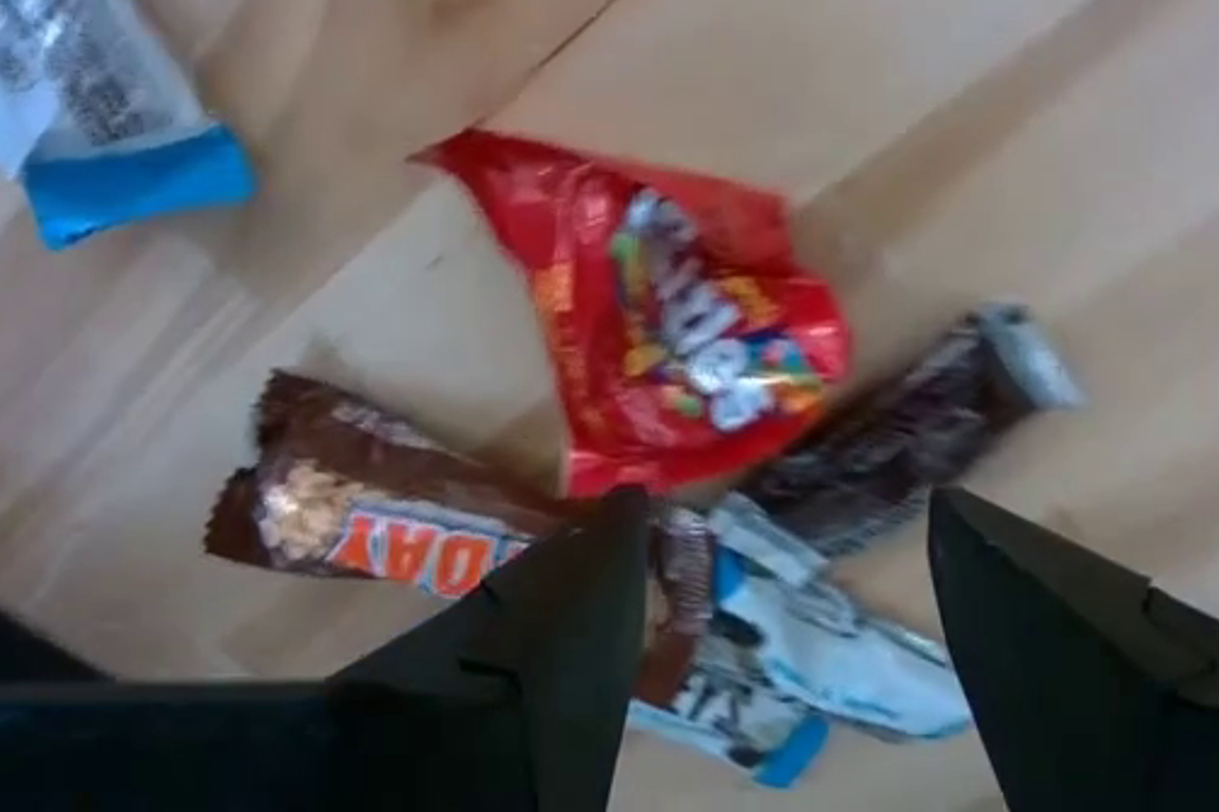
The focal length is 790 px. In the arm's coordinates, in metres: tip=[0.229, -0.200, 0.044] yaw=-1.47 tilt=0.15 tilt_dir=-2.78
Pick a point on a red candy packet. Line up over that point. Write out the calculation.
Red candy packet: at (694, 328)
Where the gripper would land: (771, 408)
Gap right in the image: about -0.014 m
Gap up in the image: about 0.013 m
Image right, in the arm's axes = (cos(yaw), sin(yaw)) = (cos(-1.47), sin(-1.47)) = (0.101, -0.995)
Image up, in the arm's axes = (-sin(yaw), cos(yaw)) = (0.995, 0.101)
Move = gap right * image right + gap up * image up = -0.014 * (0.101, -0.995) + 0.013 * (0.995, 0.101) = (0.012, 0.015) m
Target = tip + move = (0.229, -0.200) + (0.012, 0.015) = (0.241, -0.185) m
Distance to move = sqrt(0.012^2 + 0.015^2) = 0.019 m
Lined up before moving (within 0.02 m)? 0.019 < 0.02, so yes
